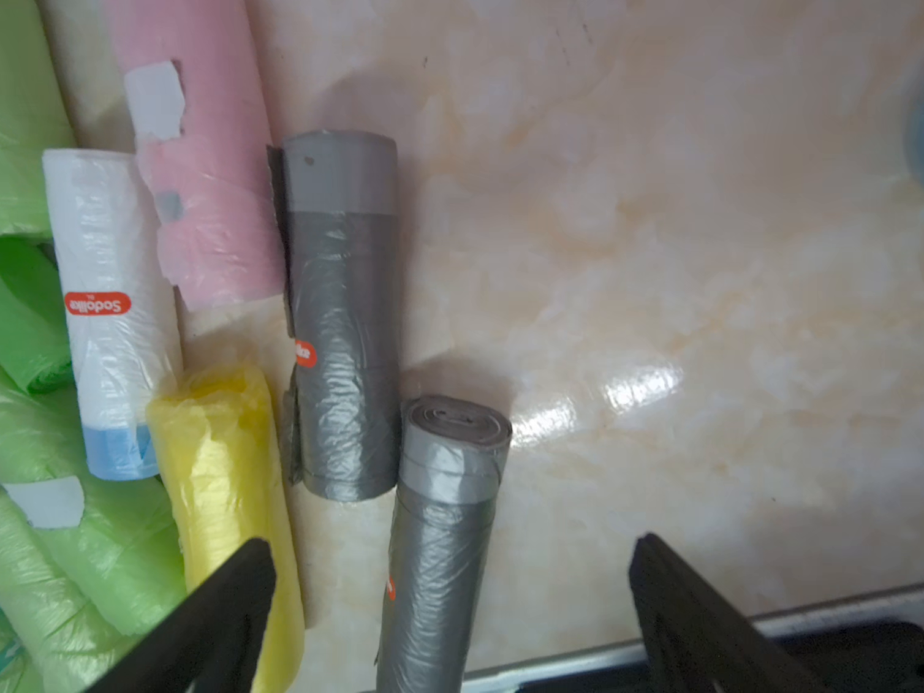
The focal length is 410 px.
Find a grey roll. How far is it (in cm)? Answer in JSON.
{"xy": [456, 443], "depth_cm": 17.1}
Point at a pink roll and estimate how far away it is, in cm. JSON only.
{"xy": [174, 7], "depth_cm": 14.4}
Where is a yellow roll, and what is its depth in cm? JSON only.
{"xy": [214, 441], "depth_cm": 18.5}
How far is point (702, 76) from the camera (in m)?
0.16
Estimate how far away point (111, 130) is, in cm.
21.0
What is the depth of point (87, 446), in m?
0.20
